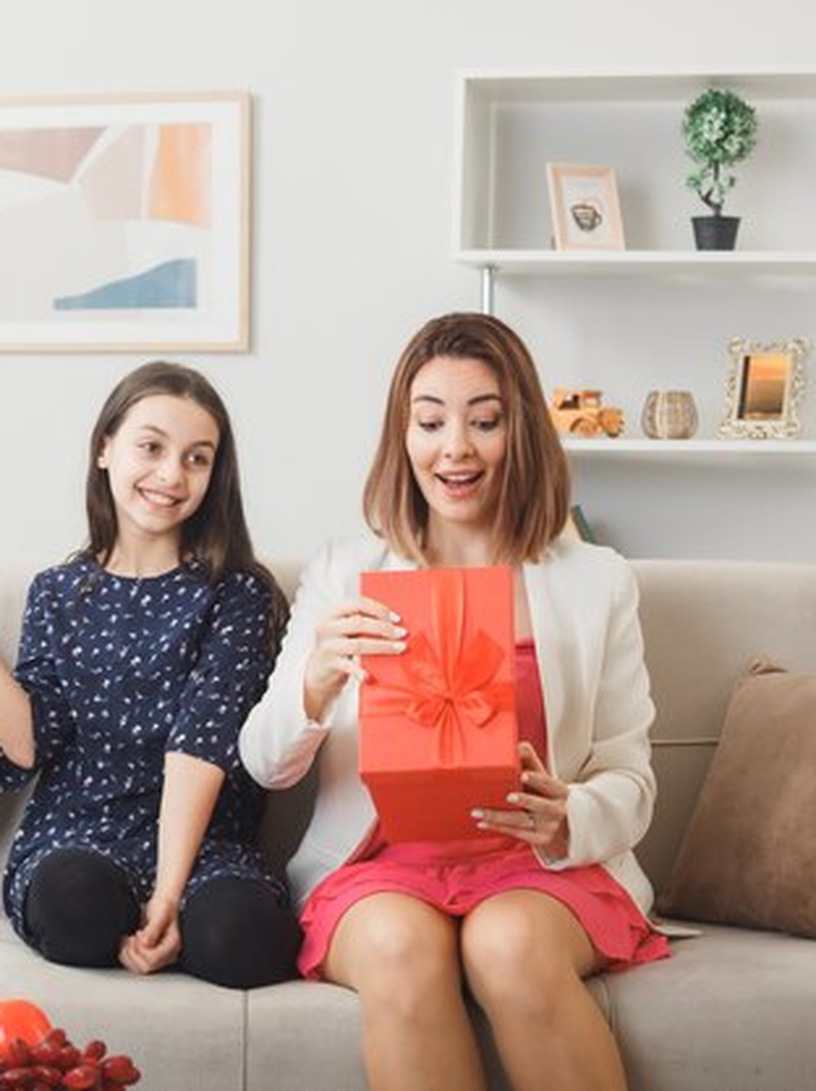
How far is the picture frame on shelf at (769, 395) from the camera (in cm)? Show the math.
Opposite edges: (765, 341), (765, 440)
Real size ≈ 18.5 cm
Apparent size = 440 - 341 = 99 px
Focal length ≈ 2130 px
Distance from the camera = focal length · real size / apparent size = 2130 · 18.5 / 99 = 398.0 cm
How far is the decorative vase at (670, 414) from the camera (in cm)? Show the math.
Opposite edges: (641, 415), (698, 415)
Real size ≈ 10.8 cm
Apparent size = 698 - 641 = 57 px
Distance from the camera = focal length · real size / apparent size = 2130 · 10.8 / 57 = 403.6 cm
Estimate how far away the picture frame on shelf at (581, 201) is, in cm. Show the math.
Opposite edges: (584, 164), (584, 251)
Real size ≈ 16.8 cm
Apparent size = 251 - 164 = 87 px
Distance from the camera = focal length · real size / apparent size = 2130 · 16.8 / 87 = 411.3 cm
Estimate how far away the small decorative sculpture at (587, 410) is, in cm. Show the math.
Opposite edges: (551, 413), (624, 413)
Real size ≈ 13.9 cm
Apparent size = 624 - 551 = 73 px
Distance from the camera = focal length · real size / apparent size = 2130 · 13.9 / 73 = 405.6 cm
